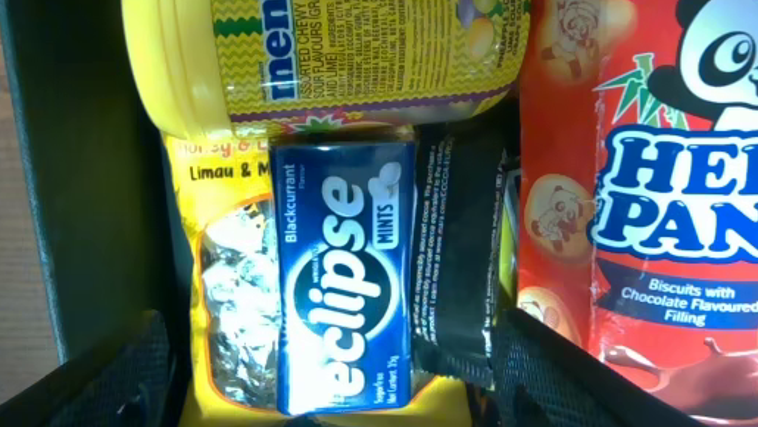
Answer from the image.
Input: Which one, the small dark wrapper @ (464, 147) or the blue gum pack @ (346, 181), is farther from the gripper's fingertips?
Output: the small dark wrapper
Input: State whether the small dark wrapper @ (464, 147) lies to the right or left of the Hello Panda box @ (660, 249) as seen in the image.
Output: left
Input: If the goal is to widen the gap to the Hello Panda box @ (660, 249), should the gripper travel up or down in the image?
Output: down
